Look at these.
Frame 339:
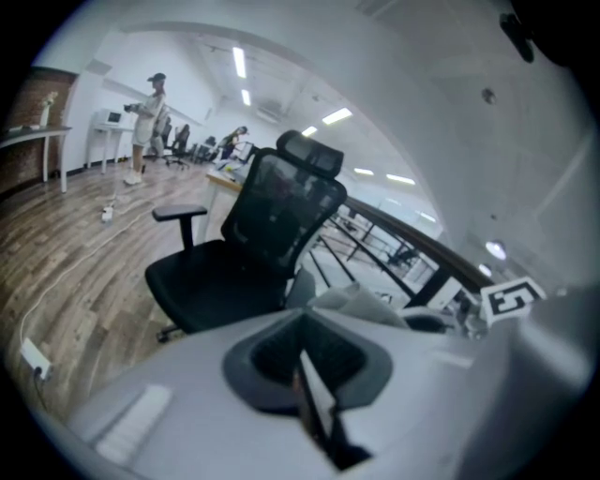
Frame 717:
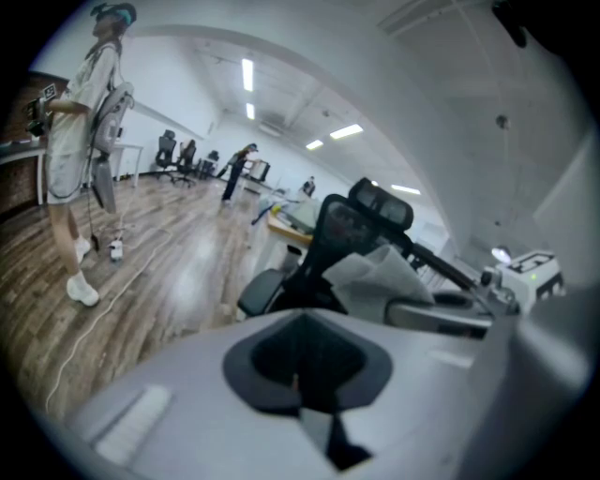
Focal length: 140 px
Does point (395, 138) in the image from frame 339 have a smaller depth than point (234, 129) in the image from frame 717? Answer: Yes.
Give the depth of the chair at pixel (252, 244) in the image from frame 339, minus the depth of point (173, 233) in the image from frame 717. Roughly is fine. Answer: -55 cm.
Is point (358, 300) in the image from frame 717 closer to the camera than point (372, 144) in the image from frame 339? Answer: Yes.
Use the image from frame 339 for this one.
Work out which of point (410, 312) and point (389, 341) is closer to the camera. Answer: Point (389, 341).
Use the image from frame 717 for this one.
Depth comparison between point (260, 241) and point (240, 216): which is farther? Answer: Point (240, 216).
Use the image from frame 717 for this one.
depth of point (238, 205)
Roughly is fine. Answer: About 337 cm.
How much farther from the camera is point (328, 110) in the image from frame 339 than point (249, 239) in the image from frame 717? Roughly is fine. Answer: 110 cm.
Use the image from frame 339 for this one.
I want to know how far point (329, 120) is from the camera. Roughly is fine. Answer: About 305 cm.
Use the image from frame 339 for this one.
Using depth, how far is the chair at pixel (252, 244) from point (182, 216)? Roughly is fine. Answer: About 36 cm.
